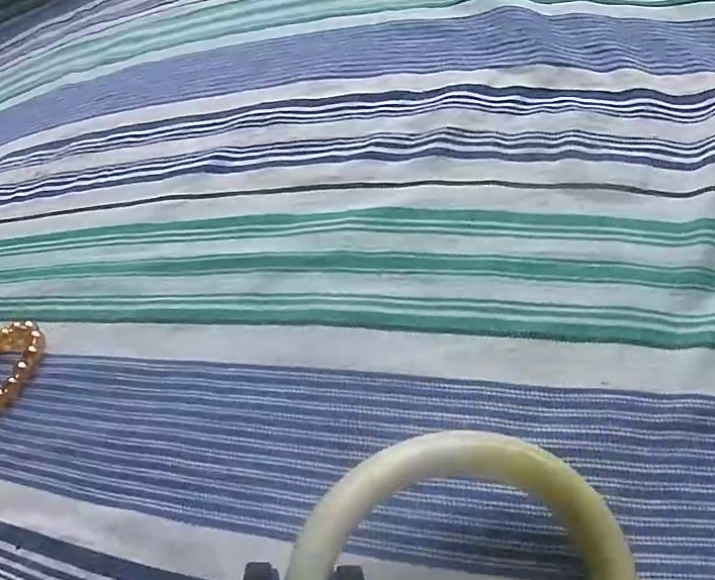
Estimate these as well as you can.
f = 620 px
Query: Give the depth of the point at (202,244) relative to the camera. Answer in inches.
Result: Close to 9.1 in.
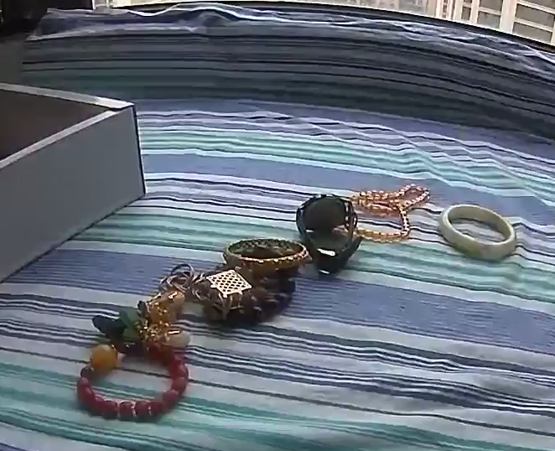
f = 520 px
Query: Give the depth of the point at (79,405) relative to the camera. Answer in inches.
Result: Close to 11.6 in.
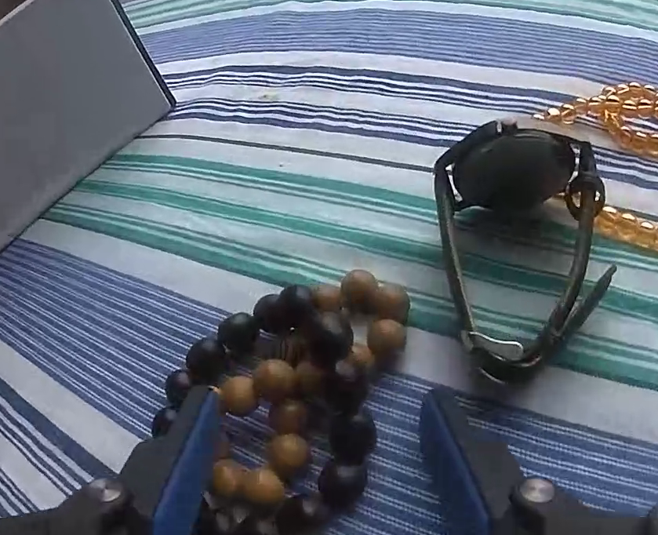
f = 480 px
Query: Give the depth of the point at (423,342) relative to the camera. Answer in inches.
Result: Close to 5.4 in.
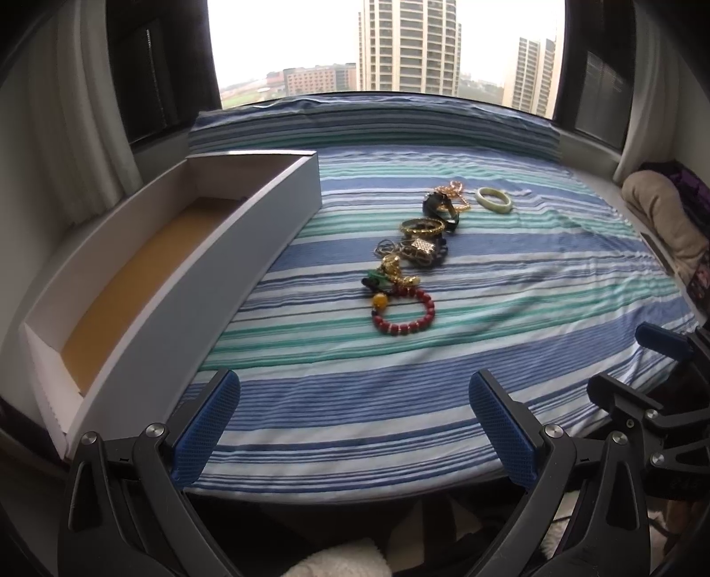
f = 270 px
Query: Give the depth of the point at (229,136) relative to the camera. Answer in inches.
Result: Close to 24.3 in.
